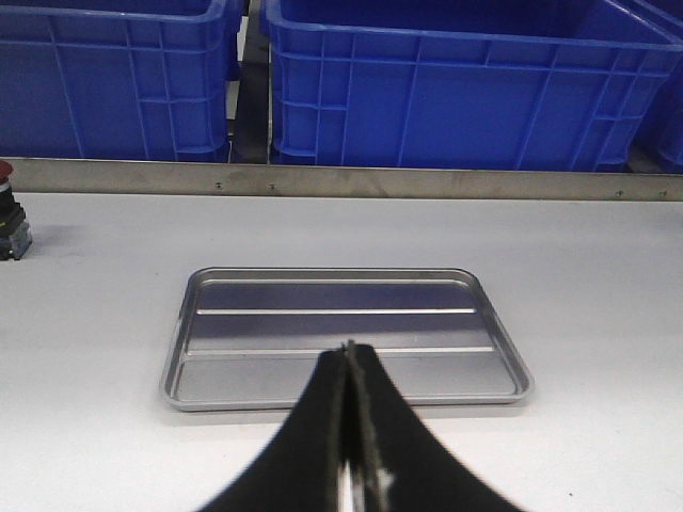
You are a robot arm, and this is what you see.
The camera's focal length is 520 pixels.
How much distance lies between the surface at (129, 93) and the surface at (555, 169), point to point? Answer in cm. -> 46.6
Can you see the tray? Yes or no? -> Yes
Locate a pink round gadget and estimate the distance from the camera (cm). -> Pink round gadget not found
